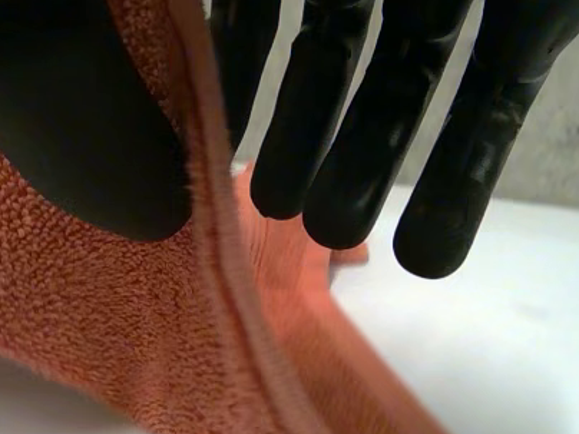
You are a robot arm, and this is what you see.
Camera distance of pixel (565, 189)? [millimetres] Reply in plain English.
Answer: Pixel (565, 189) is at a depth of 585 millimeters.
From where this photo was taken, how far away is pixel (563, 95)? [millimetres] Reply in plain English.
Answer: The depth of pixel (563, 95) is 572 millimeters.
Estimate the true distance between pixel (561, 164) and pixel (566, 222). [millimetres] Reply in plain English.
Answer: The segment joining pixel (561, 164) and pixel (566, 222) has a length of 82 millimeters.
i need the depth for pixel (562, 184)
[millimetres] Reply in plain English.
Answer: By my estimate, pixel (562, 184) is 585 millimeters from the camera.
